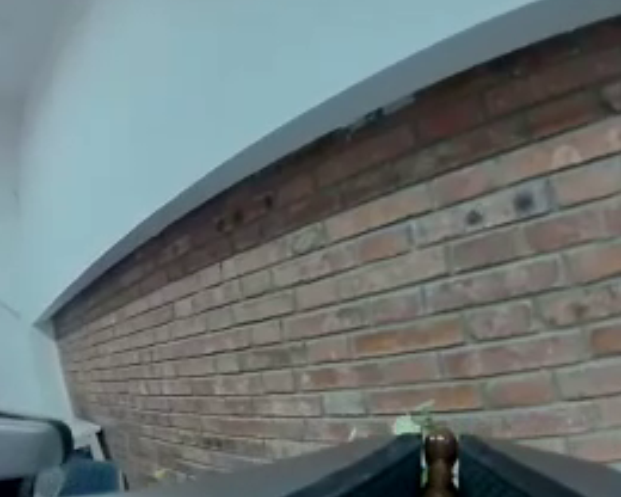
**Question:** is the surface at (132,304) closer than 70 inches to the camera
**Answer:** yes

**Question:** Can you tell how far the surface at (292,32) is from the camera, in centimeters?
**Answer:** 60.9 centimeters or so.

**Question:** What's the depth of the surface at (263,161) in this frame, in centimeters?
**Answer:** About 75.4 centimeters from the camera.

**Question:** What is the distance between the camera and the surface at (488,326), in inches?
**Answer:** I'd estimate 19.8 inches.

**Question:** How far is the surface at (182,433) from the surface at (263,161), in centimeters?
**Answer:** ~98.3 centimeters

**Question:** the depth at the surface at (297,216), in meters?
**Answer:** 0.782 meters, roughly.

